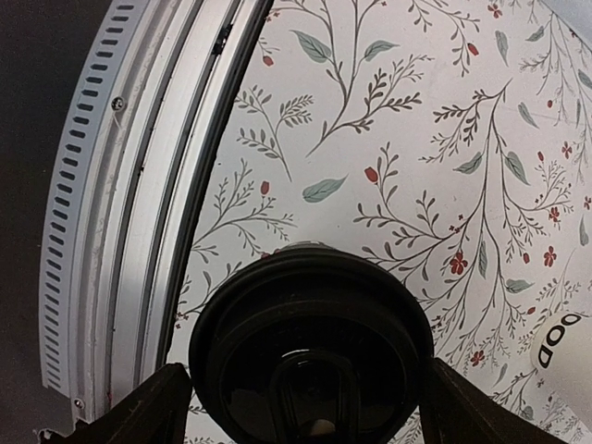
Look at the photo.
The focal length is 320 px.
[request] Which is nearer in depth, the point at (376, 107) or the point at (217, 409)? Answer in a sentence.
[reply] In this photo, of the point at (376, 107) and the point at (217, 409), the one closer to the camera is the point at (217, 409).
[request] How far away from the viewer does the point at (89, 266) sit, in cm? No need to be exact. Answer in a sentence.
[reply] The point at (89, 266) has a depth from the camera of 21 cm.
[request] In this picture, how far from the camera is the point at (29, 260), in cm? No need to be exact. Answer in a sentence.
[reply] The picture puts the point at (29, 260) at a depth of 21 cm.
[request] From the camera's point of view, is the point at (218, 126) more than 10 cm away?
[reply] Yes.
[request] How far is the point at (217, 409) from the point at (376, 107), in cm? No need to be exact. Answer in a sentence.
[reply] The distance from the point at (217, 409) to the point at (376, 107) is 19 cm.
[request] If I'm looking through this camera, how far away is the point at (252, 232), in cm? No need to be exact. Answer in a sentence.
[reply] The camera is separated from the point at (252, 232) by 21 cm.
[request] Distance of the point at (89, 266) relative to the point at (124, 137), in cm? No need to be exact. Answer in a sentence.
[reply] The point at (124, 137) and the point at (89, 266) are 10 cm apart.
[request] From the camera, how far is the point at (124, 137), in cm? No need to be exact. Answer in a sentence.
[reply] The camera is separated from the point at (124, 137) by 20 cm.
